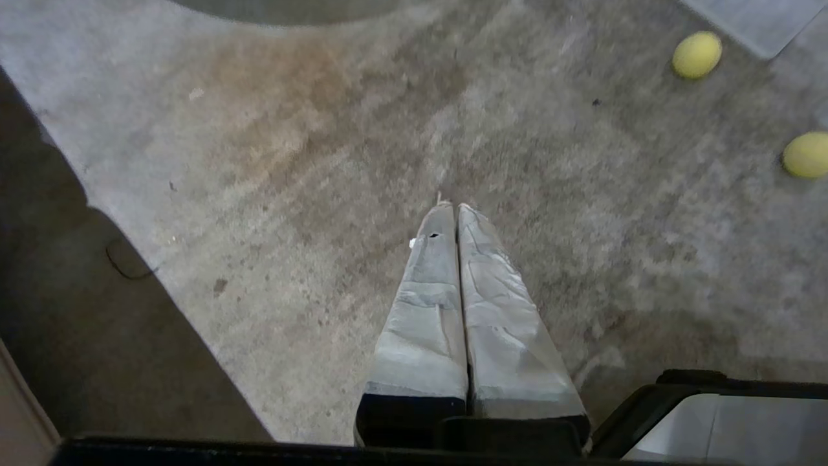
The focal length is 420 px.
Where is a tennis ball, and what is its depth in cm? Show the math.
Position in the image: (697, 55)
Edge pixels: (682, 40), (711, 69)
Size in the image = sqrt((711 - 682)**2 + (69 - 40)**2) = 41 px
Physical size ~ 6.5 cm
Depth = focal length * physical size / size in the image = 420 * 6.5 / 41 = 66.6 cm
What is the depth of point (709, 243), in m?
0.644
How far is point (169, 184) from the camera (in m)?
0.704
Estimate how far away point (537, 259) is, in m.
0.649
